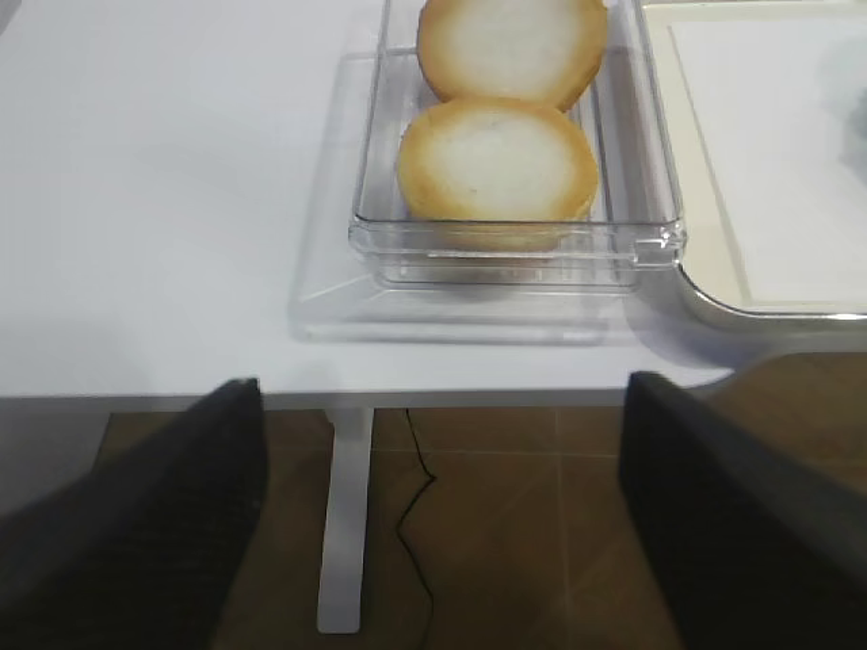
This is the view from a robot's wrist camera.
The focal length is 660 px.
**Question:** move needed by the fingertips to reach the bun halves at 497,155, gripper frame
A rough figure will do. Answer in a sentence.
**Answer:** The end effector reaches the bun halves at 497,155 with its fingertips after moving 0.03 meters right, 0.02 meters up and 0.21 meters forward.

